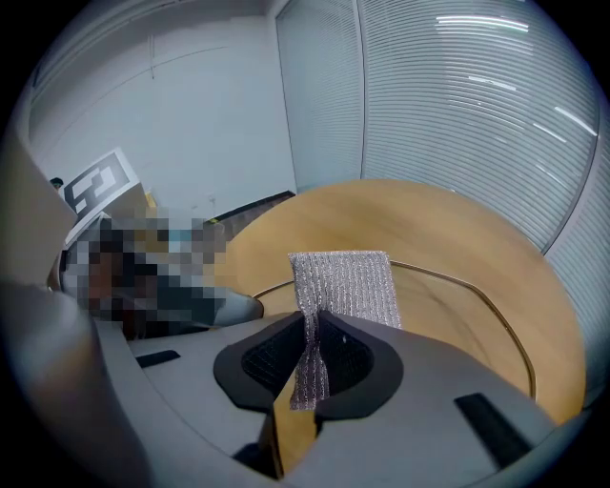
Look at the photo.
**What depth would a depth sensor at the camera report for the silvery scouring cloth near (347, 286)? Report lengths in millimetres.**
around 116 mm

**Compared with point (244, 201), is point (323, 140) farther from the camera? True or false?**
false

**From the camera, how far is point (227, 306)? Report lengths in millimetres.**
around 82 mm

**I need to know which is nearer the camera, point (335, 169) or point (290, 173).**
point (335, 169)

